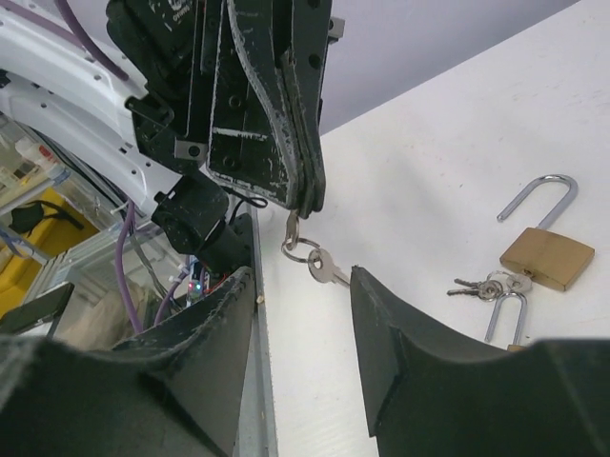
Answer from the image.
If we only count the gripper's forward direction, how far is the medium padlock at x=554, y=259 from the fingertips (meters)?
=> 0.098 meters from the fingertips.
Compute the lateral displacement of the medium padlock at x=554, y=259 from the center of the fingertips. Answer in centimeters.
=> For the medium padlock at x=554, y=259: 21.0 centimeters right.
